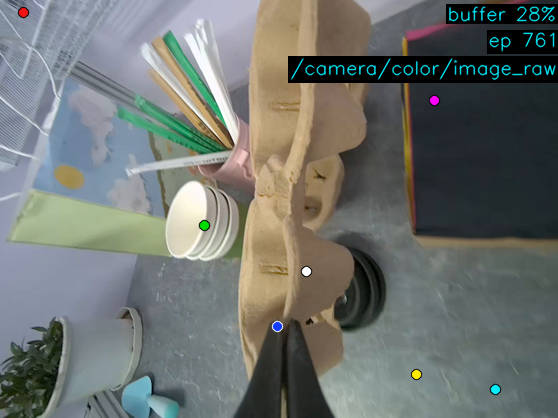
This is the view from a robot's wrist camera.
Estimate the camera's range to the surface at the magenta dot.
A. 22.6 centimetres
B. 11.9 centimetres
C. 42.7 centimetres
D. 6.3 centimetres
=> A
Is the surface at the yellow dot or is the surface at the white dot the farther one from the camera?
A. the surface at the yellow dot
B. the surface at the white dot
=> A
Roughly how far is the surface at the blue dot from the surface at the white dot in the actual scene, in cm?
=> 2.1 centimetres
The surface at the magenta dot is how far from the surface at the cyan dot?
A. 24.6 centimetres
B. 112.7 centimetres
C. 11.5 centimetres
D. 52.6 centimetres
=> A
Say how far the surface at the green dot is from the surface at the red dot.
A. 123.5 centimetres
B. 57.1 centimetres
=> B
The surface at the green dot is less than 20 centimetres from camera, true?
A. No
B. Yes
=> A
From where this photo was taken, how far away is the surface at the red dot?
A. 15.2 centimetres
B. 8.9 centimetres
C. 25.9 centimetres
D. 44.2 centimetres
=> D
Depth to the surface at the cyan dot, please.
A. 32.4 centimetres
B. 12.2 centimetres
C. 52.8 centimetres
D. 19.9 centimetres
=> D
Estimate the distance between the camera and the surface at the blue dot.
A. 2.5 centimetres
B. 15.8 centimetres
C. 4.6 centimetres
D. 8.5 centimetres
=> D
